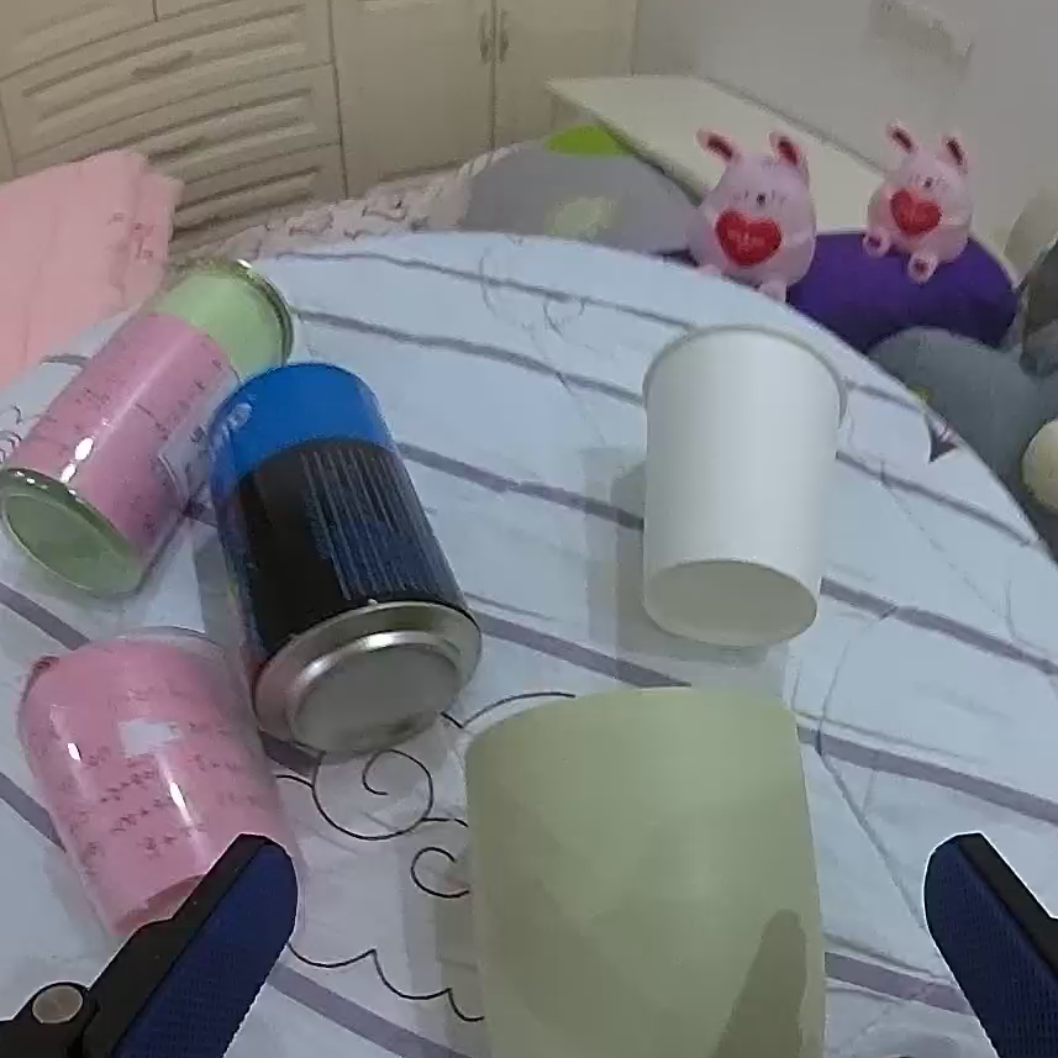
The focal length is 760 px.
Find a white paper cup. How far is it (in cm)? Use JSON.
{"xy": [735, 484], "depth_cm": 21.3}
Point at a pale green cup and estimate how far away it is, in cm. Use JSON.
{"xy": [648, 947], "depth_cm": 12.2}
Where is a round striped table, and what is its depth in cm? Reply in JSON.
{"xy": [945, 700], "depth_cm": 23.6}
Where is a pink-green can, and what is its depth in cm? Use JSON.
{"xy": [130, 441], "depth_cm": 21.0}
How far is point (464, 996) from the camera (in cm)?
17.5
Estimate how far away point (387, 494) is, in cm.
20.2
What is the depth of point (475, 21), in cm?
139.1
